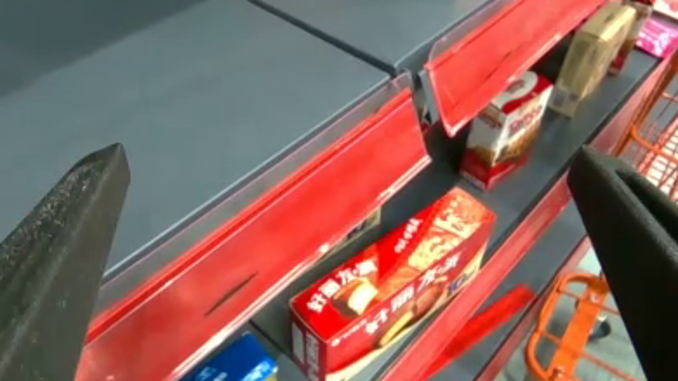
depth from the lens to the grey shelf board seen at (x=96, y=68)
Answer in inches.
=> 10 in.
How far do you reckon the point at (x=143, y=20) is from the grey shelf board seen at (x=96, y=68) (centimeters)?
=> 4 cm.
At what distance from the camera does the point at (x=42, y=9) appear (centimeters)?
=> 30 cm.
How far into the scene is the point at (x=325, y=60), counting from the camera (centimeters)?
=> 28 cm.
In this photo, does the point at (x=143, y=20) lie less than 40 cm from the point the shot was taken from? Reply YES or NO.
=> YES.
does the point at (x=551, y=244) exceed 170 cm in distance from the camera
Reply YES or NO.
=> NO.
